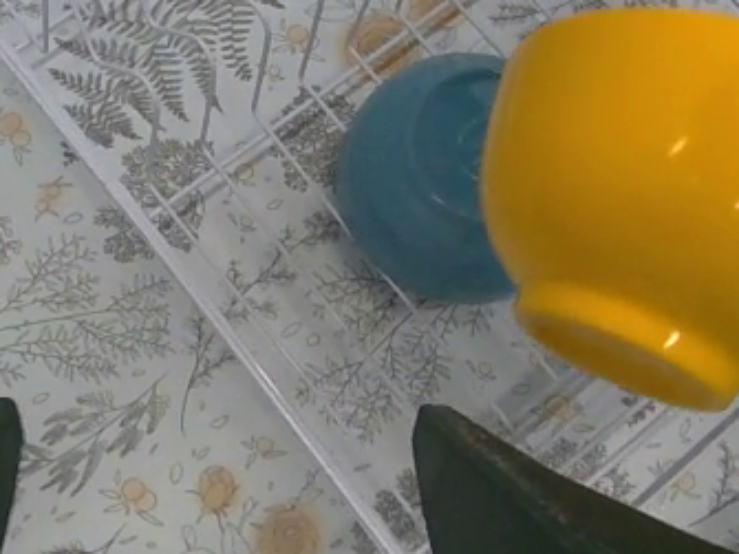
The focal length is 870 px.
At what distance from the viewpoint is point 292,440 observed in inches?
15.81

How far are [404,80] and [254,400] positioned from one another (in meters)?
0.160

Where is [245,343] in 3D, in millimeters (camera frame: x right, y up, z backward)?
(-59, -32, -410)

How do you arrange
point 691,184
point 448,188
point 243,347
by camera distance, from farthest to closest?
point 243,347
point 448,188
point 691,184

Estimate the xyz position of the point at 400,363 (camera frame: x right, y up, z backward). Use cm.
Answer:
(1.4, -4.1, -41.9)

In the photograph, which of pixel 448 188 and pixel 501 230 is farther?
pixel 448 188

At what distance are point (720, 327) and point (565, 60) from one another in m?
0.065

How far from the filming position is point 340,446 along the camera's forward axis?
1.327 feet

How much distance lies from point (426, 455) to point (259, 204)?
0.974ft

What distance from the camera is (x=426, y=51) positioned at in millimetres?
464

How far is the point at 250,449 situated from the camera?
0.397 metres

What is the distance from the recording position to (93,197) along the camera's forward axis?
1.367ft

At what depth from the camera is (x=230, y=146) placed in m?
0.435

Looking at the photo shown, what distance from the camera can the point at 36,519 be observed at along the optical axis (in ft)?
1.224

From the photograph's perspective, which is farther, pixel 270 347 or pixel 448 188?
pixel 270 347

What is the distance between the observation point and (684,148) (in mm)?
181

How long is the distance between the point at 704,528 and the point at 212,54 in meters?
0.330

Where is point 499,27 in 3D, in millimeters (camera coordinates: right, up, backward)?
(66, 130, -474)

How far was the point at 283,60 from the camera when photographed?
45.1 cm

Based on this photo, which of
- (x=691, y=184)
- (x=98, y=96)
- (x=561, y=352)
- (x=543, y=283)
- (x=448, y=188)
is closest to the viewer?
(x=691, y=184)

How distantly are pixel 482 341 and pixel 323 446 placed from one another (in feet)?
0.305

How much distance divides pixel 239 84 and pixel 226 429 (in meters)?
0.176

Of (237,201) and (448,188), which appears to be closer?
(448,188)
